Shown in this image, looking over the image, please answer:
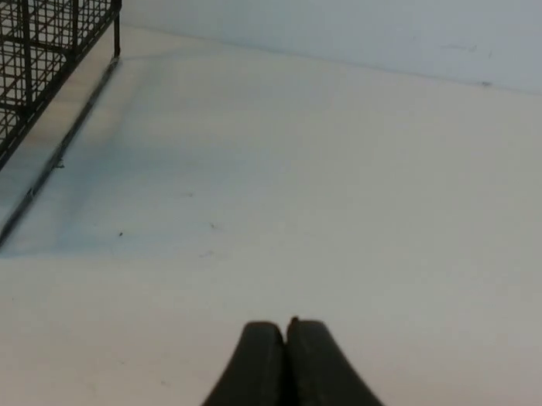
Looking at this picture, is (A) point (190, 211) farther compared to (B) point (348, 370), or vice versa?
(A) point (190, 211)

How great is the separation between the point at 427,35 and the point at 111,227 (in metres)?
0.310

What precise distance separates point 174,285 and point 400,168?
0.617 ft

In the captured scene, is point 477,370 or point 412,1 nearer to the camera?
point 477,370

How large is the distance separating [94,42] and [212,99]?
8.9 cm

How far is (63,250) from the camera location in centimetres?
35.2

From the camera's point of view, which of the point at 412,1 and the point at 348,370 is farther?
the point at 412,1

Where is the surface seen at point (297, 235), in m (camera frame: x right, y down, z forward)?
(0.015, 0.018, 0.390)

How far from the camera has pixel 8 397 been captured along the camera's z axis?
28.1 centimetres

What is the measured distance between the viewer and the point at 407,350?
0.335m

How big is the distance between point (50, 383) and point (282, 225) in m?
0.157

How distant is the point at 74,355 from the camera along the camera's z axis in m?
0.302

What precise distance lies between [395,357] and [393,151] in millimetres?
183

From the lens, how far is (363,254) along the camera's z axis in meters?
0.387

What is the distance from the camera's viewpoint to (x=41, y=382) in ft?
0.947

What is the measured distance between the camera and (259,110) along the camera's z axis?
49.3 cm

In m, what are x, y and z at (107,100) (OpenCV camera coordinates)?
(-0.111, -0.070, 0.472)

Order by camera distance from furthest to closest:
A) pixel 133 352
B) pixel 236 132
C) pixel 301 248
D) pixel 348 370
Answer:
pixel 236 132
pixel 301 248
pixel 133 352
pixel 348 370

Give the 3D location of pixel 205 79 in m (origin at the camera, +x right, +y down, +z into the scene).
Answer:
(-0.048, -0.092, 0.516)

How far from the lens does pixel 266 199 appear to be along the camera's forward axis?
1.353 feet

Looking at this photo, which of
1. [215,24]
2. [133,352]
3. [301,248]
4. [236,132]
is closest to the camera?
[133,352]

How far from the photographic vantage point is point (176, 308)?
1.092 ft

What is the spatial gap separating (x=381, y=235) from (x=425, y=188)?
0.064m
